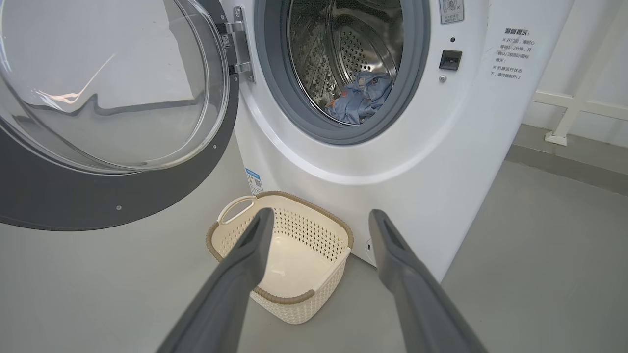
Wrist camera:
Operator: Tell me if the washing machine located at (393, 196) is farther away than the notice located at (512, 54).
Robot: Yes
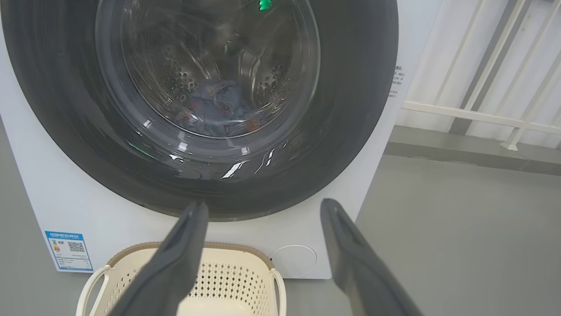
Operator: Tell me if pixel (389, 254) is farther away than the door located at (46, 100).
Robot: Yes
